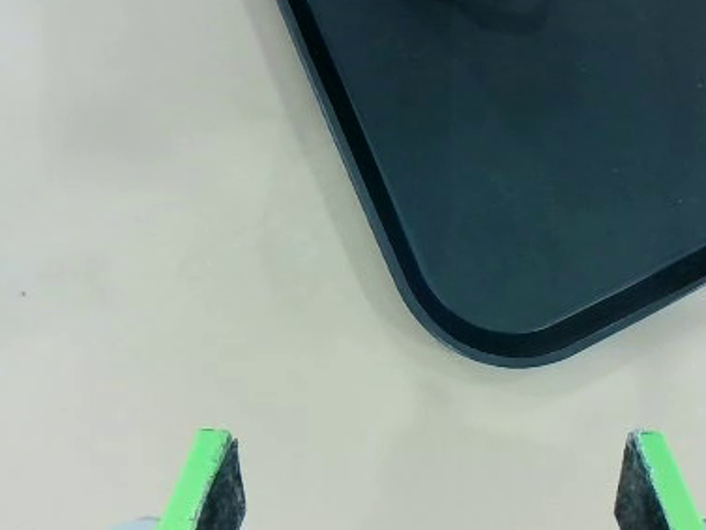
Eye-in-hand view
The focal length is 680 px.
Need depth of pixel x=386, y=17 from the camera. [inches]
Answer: I'd say 11.5 inches.
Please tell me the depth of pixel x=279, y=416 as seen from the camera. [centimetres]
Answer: About 28.4 centimetres from the camera.
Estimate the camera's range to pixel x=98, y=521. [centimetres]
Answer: Maybe 27.6 centimetres.
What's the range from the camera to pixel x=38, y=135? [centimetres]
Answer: Estimated at 28.1 centimetres.
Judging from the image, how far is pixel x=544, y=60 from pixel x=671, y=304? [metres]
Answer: That's roughly 0.133 metres.
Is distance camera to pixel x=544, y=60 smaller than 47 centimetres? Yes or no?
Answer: Yes
